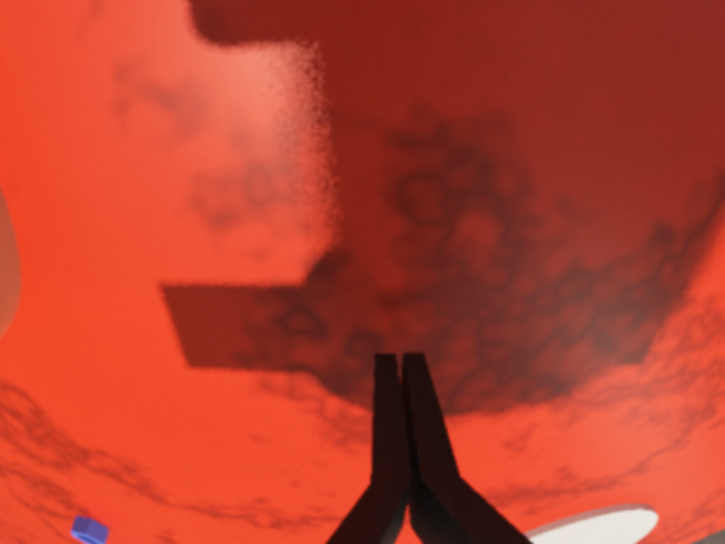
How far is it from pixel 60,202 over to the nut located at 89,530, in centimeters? 19.5 cm.
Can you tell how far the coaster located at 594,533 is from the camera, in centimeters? 17.3 cm.
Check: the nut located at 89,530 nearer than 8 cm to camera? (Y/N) N.
